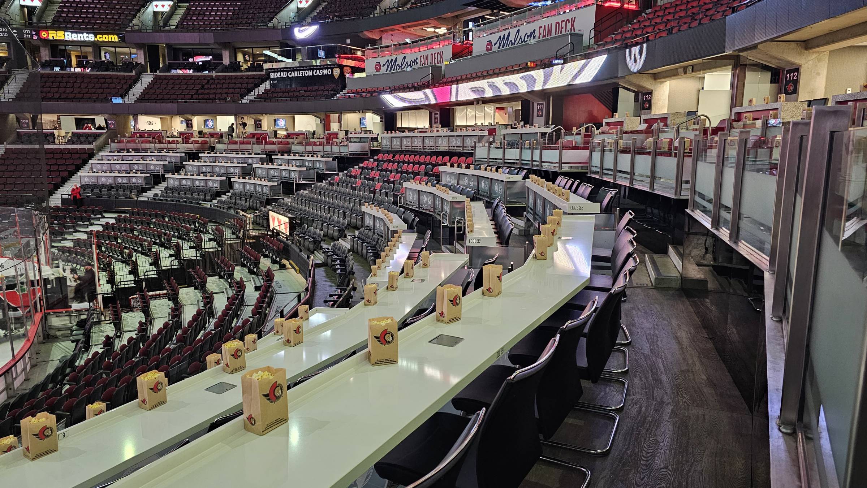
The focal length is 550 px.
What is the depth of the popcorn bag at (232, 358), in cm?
295.5
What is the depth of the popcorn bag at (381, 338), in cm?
252.1
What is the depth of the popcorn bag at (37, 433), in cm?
206.2
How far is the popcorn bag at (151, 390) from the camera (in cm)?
243.6
